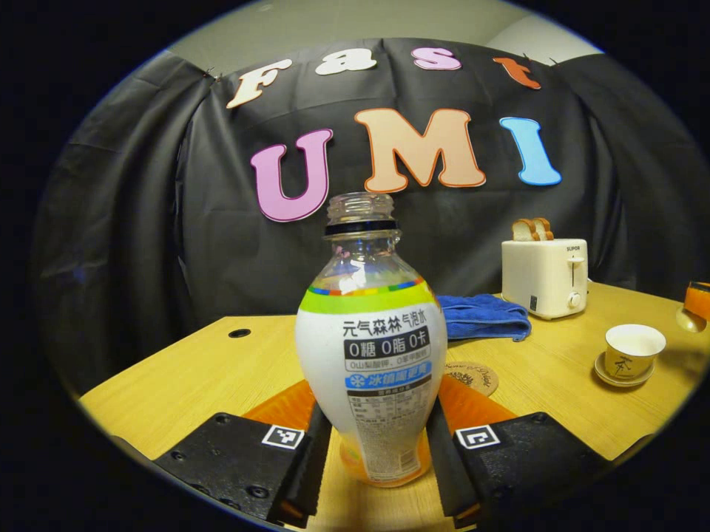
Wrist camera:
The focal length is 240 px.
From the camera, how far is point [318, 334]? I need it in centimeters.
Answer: 7.6 cm.
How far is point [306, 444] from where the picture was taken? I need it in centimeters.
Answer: 6.1 cm.
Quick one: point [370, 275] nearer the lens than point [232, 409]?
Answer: Yep.
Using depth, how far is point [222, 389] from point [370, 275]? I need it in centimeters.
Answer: 33.0 cm.
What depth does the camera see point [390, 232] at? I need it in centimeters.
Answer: 8.9 cm.
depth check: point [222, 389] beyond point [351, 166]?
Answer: Nope.
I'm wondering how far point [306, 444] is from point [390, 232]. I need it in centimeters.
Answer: 9.8 cm.
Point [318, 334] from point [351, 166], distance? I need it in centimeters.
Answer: 68.7 cm.
